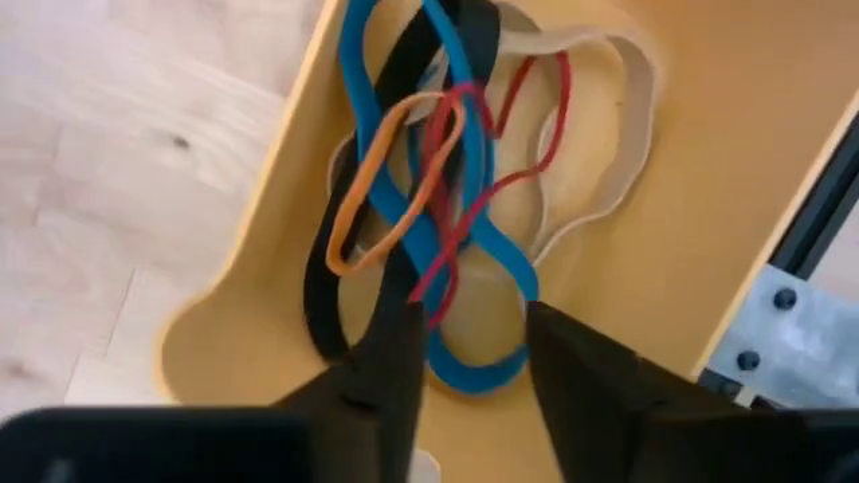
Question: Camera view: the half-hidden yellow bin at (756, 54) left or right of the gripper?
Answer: right

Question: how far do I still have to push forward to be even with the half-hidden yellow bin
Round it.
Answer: 5cm

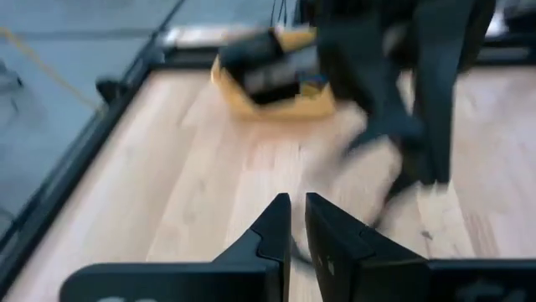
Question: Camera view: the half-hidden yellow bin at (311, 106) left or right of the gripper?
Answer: right

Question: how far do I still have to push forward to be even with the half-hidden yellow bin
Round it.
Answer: 32cm

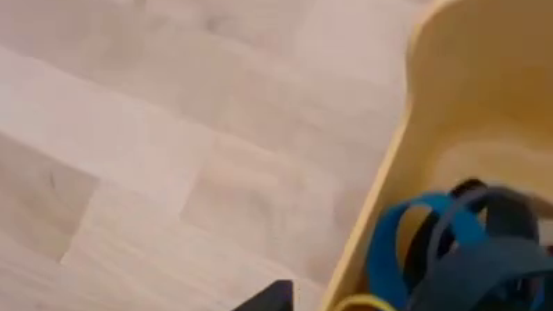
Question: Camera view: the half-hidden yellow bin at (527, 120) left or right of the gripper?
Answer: right

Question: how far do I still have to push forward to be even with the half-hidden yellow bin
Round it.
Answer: 8cm

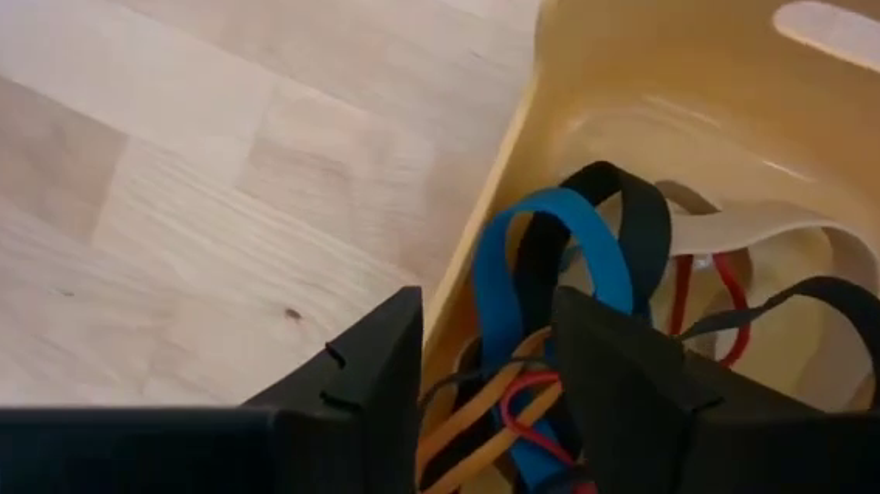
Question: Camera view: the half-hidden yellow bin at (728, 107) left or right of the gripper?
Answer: right

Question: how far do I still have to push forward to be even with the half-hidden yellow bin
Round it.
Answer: 6cm

